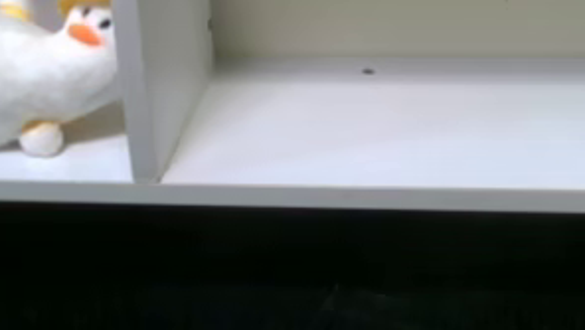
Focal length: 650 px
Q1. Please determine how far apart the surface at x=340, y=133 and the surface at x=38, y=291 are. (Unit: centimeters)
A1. Around 20.4 cm

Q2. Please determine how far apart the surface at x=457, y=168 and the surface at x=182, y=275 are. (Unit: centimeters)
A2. Around 17.9 cm

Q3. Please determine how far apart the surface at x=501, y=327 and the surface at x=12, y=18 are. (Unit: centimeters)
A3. Around 31.4 cm

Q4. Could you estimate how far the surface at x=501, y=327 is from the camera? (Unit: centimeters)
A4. Around 35.3 cm

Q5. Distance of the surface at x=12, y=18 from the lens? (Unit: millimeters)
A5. Around 348 mm

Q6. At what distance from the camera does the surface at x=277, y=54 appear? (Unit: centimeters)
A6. Around 48.4 cm

